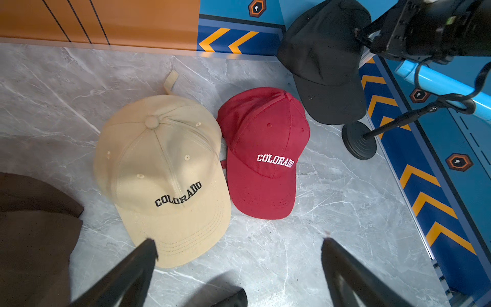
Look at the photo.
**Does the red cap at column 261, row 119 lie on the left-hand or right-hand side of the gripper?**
right

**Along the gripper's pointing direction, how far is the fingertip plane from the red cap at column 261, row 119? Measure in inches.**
9.4

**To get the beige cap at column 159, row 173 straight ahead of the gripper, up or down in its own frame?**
down

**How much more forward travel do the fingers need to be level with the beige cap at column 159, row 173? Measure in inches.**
4.7

